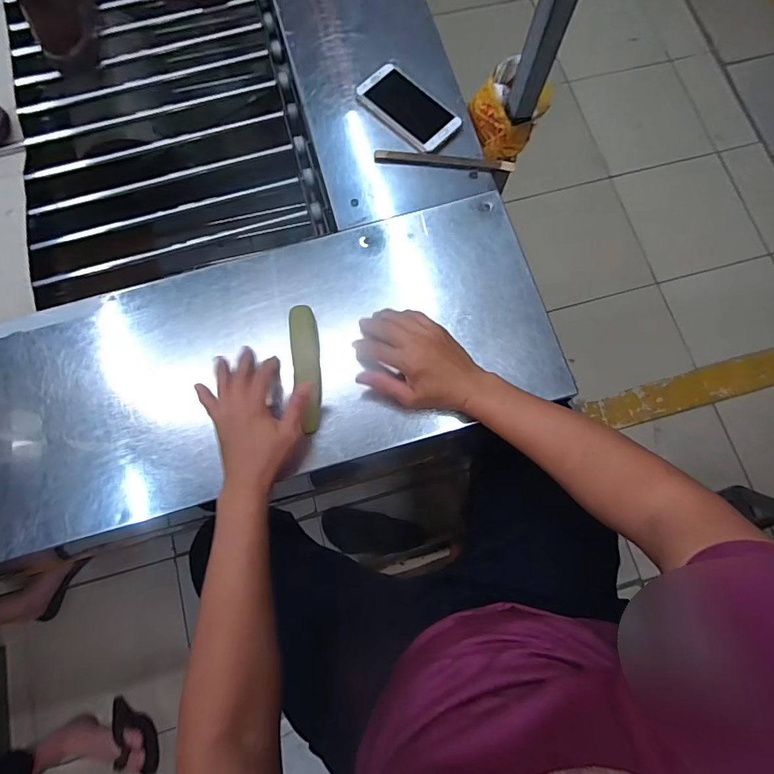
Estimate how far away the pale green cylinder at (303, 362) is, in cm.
56.2
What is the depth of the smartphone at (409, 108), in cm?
65.2
